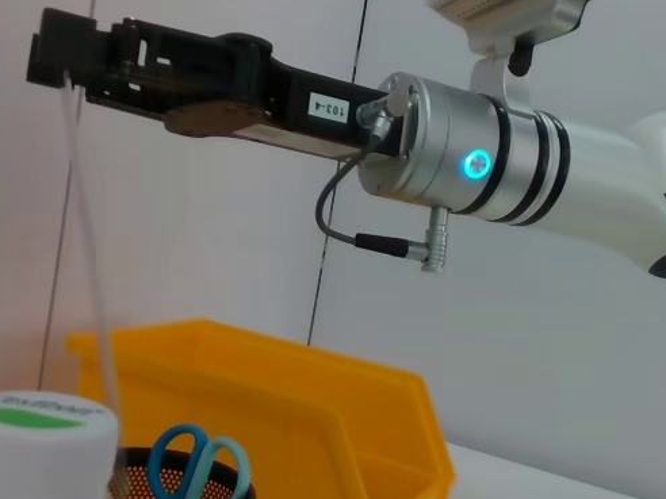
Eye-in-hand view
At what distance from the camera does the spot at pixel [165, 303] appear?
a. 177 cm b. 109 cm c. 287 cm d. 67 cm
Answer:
d
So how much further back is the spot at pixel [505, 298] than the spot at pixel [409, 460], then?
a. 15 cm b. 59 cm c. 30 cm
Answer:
c
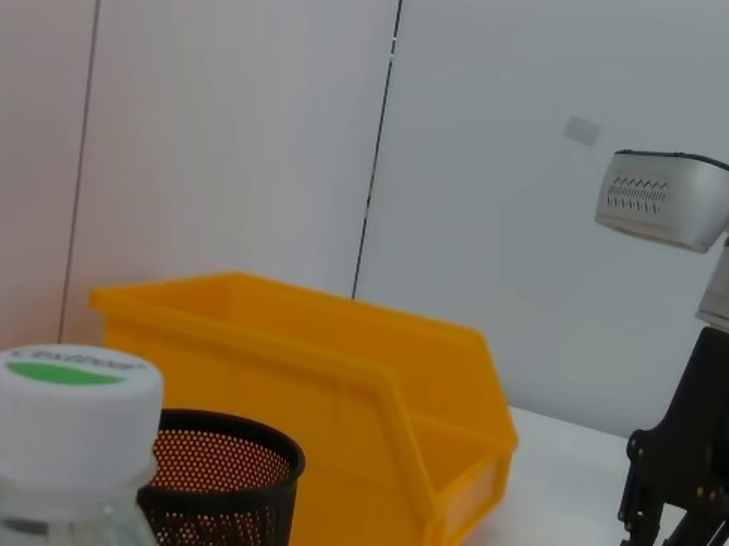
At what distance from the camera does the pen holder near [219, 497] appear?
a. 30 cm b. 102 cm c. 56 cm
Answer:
a
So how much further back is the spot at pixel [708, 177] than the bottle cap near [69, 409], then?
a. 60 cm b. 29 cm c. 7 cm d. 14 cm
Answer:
b
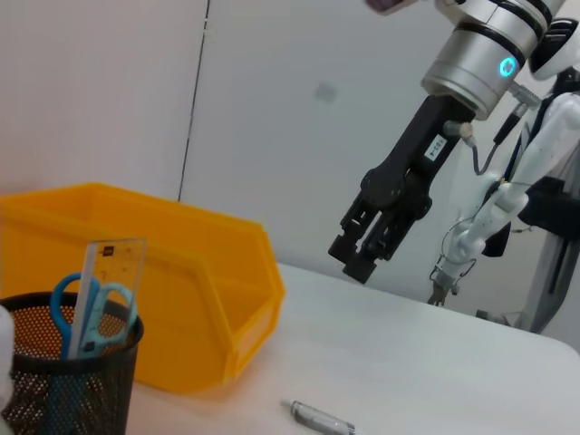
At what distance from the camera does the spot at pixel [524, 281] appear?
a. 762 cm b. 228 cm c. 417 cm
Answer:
b
